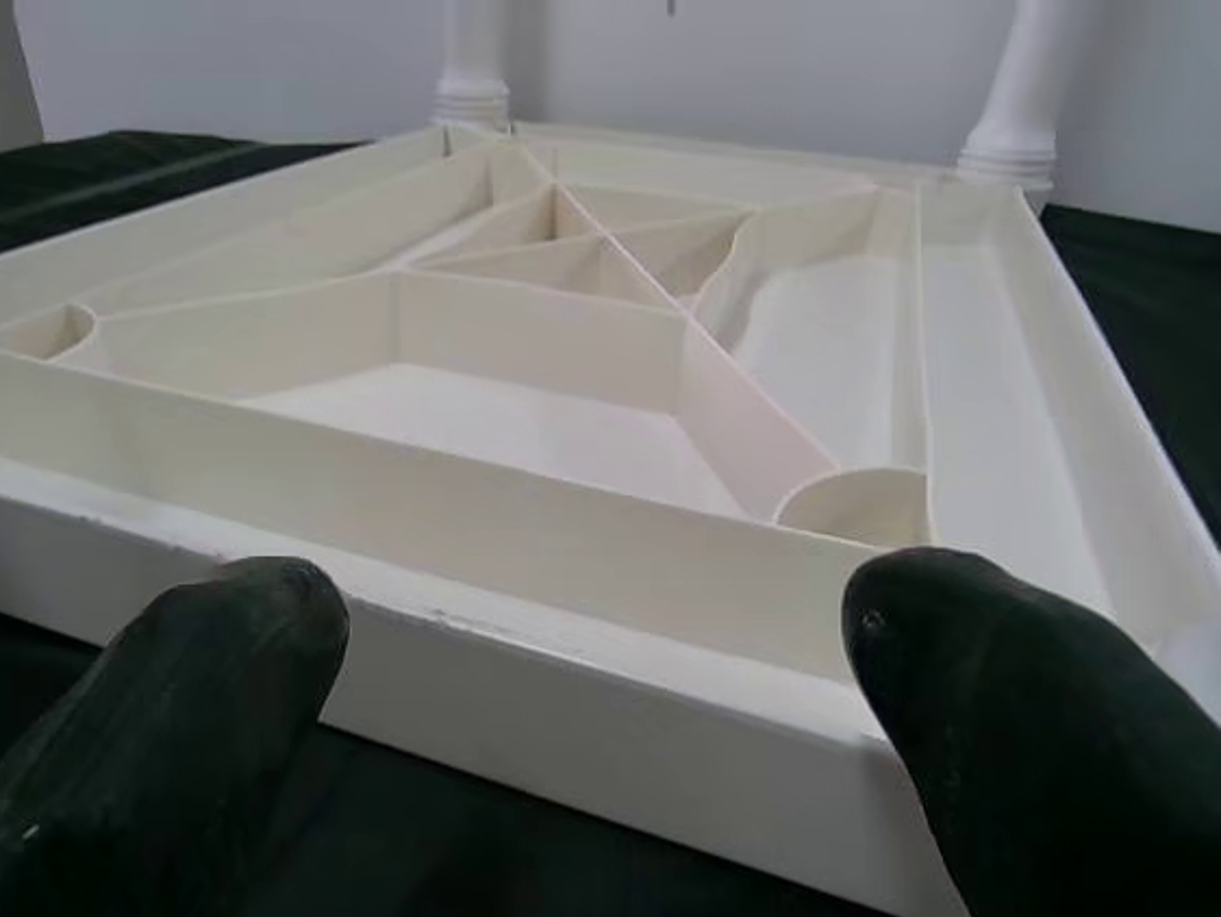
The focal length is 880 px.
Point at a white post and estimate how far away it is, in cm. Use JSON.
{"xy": [479, 53], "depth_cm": 52.8}
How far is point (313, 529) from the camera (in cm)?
17.7
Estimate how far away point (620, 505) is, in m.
0.150
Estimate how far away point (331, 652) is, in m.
0.098
